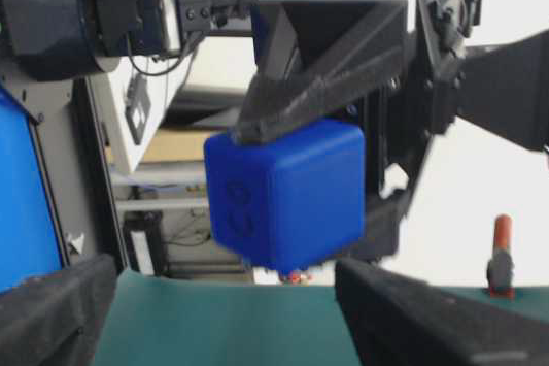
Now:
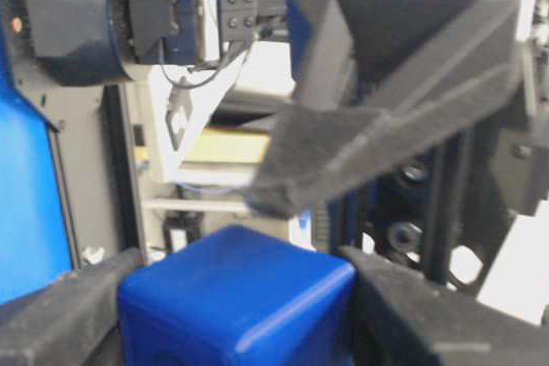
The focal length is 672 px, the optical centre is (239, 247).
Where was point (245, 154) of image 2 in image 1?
[196, 151]
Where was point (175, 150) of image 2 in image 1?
[136, 144]
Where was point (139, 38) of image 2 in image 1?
[107, 33]
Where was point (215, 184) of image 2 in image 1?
[170, 182]
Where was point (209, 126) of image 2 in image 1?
[163, 125]
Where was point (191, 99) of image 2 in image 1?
[148, 94]
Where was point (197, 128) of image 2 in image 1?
[155, 122]
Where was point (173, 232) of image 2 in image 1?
[133, 234]
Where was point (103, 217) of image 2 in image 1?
[80, 204]
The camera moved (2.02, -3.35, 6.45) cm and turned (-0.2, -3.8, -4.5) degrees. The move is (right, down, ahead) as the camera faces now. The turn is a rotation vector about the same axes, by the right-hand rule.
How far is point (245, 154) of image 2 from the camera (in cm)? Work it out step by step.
Same point in image 1: (196, 151)
Lens distortion: small
Without the rotation = (196, 151) rotated by (0.2, 3.8, 4.5) degrees = (248, 147)
Disparity in y = 147 - 154 = -7 px, too small to triangulate
Depth ~ 241.6 cm
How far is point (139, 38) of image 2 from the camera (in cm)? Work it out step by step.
Same point in image 1: (107, 33)
Lens distortion: small
Without the rotation = (107, 33) rotated by (0.2, 3.8, 4.5) degrees = (170, 25)
Disparity in x = 170 - 139 = 31 px
Pixels from centre = 170 - 239 = -69 px
Depth = (focal length * move right - pixels from centre * move ahead) / disparity = (672 * 2.02 - (-69) * 6.45) / 31 = (1357.44 - (-445.05)) / 31 = 1802.49 / 31 = 58.1 cm
